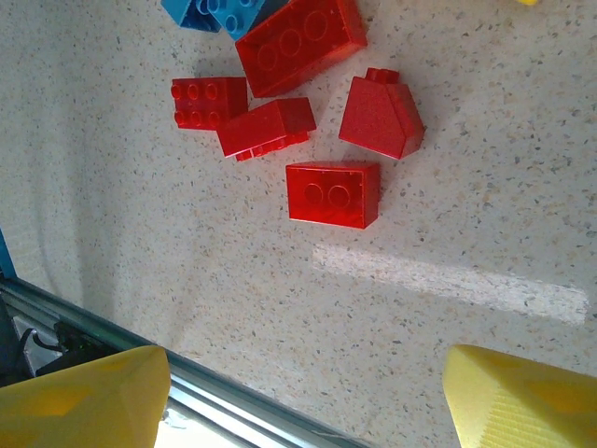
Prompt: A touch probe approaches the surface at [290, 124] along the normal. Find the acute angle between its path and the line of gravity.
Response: 88 deg.

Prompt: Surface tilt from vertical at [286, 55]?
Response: 84 deg.

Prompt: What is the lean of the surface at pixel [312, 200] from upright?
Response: 84 deg.

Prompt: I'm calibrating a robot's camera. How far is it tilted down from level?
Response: 52 deg.

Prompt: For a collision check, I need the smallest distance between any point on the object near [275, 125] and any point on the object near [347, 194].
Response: 0.010 meters.

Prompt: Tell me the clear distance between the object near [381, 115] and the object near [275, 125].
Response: 0.030 meters.

